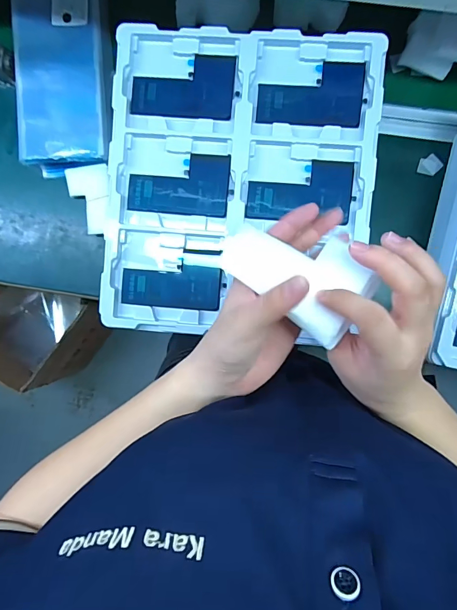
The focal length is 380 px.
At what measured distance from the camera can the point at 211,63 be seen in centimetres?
40.4

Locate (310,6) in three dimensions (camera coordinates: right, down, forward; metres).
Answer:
(0.111, -0.404, 0.517)

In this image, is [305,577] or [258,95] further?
[258,95]

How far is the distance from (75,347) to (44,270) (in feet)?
1.79

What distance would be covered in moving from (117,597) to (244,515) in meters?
0.06

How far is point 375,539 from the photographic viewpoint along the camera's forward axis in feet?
0.56

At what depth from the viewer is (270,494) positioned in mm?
190

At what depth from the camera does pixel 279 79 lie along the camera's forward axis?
40.1cm

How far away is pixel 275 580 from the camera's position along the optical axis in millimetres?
158

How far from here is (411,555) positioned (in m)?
0.17

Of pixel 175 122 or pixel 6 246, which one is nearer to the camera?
pixel 175 122

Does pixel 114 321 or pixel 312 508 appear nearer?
pixel 312 508

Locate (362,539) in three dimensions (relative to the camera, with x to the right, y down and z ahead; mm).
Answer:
(60, 105, 171)

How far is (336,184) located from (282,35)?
163 mm

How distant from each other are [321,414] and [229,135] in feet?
0.98

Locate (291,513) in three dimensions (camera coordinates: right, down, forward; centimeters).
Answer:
(3.0, 9.8, 18.0)

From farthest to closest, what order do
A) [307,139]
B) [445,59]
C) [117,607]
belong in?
1. [445,59]
2. [307,139]
3. [117,607]

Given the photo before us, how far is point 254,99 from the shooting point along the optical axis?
15.79 inches

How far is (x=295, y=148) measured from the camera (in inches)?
15.82

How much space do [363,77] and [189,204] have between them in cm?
22.3

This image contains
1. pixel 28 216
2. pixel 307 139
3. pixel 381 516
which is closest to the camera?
pixel 381 516

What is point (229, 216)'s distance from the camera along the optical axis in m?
0.41

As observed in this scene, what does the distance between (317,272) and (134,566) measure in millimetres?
200
